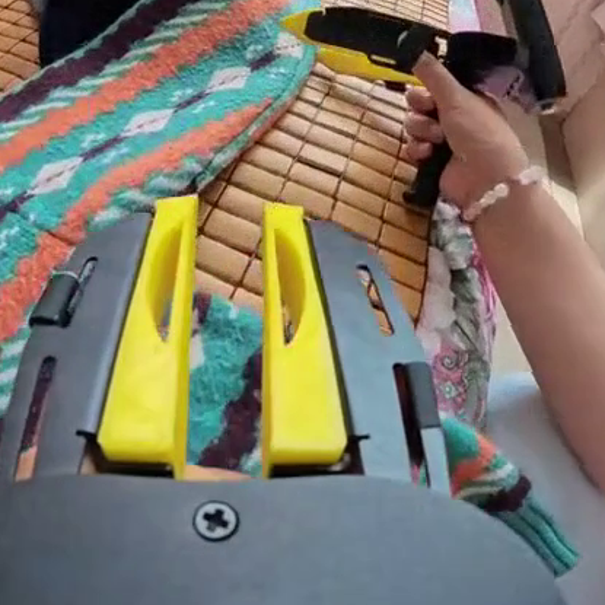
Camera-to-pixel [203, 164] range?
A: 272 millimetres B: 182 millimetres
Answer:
A
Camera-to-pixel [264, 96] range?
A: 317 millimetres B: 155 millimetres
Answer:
A
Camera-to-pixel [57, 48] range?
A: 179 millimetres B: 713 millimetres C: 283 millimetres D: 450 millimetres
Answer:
C
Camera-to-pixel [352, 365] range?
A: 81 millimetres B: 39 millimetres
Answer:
A
